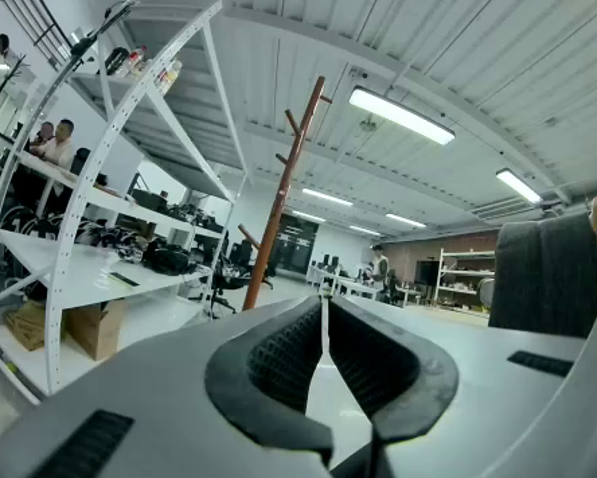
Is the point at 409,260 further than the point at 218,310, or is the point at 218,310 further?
the point at 409,260

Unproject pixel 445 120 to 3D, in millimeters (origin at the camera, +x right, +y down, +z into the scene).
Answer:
(1698, -1320, 1715)

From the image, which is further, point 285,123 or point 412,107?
point 285,123

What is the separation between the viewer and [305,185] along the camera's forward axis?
4.71m

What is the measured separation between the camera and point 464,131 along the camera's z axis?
174.3cm

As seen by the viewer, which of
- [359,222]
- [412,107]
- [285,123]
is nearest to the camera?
[412,107]

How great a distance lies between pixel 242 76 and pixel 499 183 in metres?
4.39

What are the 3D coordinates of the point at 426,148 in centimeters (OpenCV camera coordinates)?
(183.1, -124.1, 235.1)

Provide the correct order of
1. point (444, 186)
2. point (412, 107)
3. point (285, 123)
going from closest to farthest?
point (412, 107) → point (285, 123) → point (444, 186)

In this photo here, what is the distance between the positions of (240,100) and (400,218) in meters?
4.17

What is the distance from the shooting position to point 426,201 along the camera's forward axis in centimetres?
393.0

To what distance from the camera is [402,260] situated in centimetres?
515.1

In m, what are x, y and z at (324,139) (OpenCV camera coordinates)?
(0.398, -1.578, 2.946)

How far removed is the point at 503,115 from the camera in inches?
50.27

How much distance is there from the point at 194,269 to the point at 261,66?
2257mm

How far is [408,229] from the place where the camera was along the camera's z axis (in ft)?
16.04

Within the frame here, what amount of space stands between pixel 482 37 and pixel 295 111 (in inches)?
91.40

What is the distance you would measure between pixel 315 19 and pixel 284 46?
45.5 cm

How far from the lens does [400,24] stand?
36.36 inches

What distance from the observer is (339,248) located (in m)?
5.17

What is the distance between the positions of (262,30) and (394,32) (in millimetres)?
1134

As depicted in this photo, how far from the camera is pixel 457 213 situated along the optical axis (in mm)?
3984
